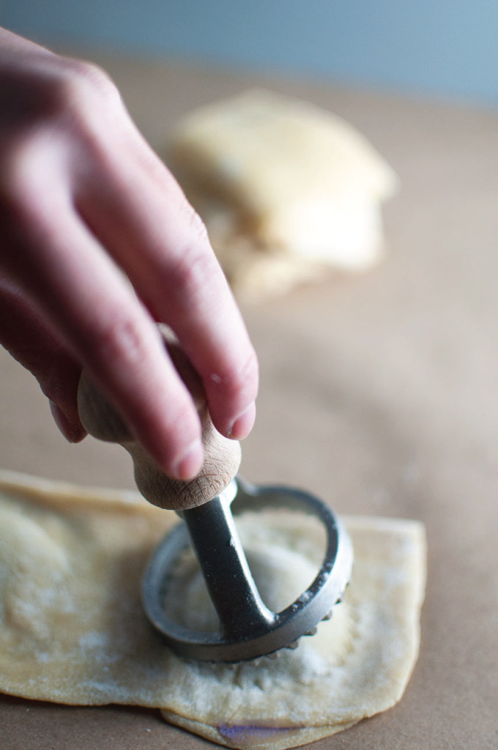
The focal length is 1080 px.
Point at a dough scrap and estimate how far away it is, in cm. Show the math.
Pixel: (281, 190)
Edges: (180, 123), (380, 255)
Apparent size = sqrt((380 - 180)^2 + (255 - 123)^2) = 240 px
True size: about 11.6 cm
Depth = focal length * true size / apparent size = 1080 * 11.6 / 240 = 52.2 cm
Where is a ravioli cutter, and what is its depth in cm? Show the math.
Pixel: (222, 541)
Edges: (85, 375), (291, 647)
Apparent size = sqrt((291 - 85)^2 + (647 - 375)^2) = 341 px
True size: about 9.0 cm
Depth = focal length * true size / apparent size = 1080 * 9.0 / 341 = 28.5 cm
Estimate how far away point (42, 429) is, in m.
0.408
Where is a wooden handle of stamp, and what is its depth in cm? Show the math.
Pixel: (144, 463)
Edges: (80, 384), (225, 486)
Apparent size = sqrt((225 - 80)^2 + (486 - 384)^2) = 177 px
True size: about 4.4 cm
Depth = focal length * true size / apparent size = 1080 * 4.4 / 177 = 26.8 cm
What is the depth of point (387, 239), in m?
0.556
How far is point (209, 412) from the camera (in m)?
0.256
